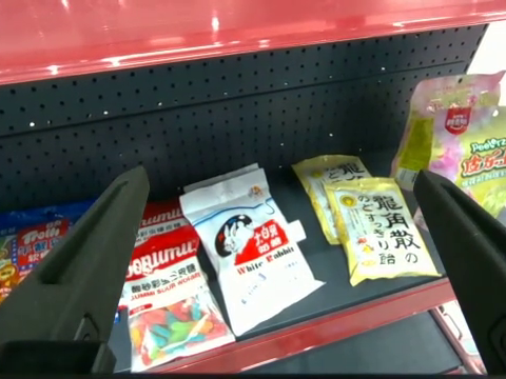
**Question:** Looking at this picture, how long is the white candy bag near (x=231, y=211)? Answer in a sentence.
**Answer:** The actual length of the white candy bag near (x=231, y=211) is close to 20.9 cm.

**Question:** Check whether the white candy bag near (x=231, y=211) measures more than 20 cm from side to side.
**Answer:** No

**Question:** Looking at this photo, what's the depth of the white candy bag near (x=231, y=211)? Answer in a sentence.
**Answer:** The white candy bag near (x=231, y=211) sits 52.3 cm from the camera.

